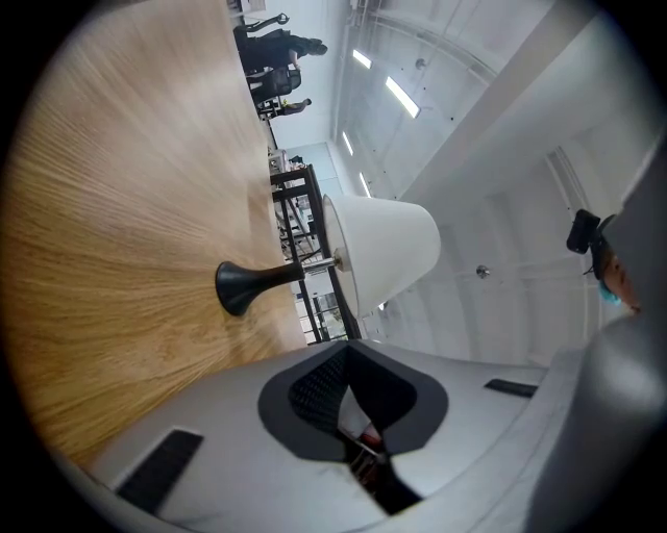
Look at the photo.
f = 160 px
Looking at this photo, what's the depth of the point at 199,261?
172 mm
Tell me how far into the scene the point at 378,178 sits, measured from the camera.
4574 mm
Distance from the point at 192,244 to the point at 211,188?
126 mm
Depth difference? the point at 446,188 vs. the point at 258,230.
927 mm
